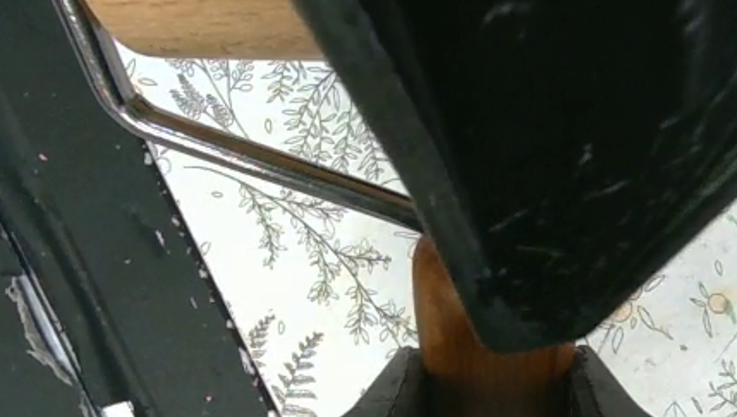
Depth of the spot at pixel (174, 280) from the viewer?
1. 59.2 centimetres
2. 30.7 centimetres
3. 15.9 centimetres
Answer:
2
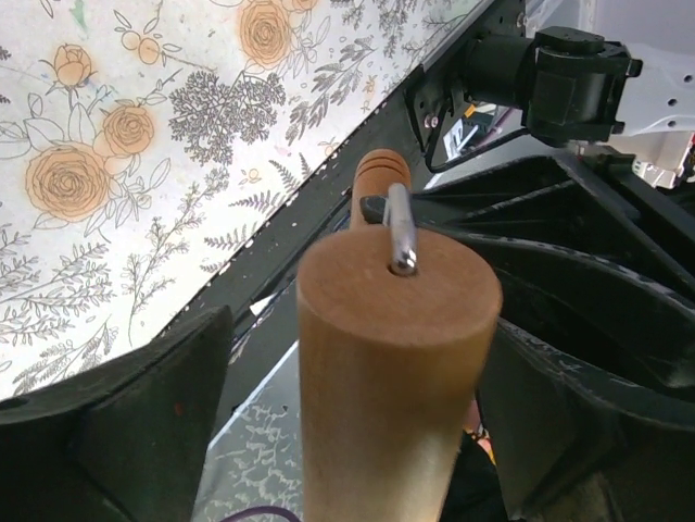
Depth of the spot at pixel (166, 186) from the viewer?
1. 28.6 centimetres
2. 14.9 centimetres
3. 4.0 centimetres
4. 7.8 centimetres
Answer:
1
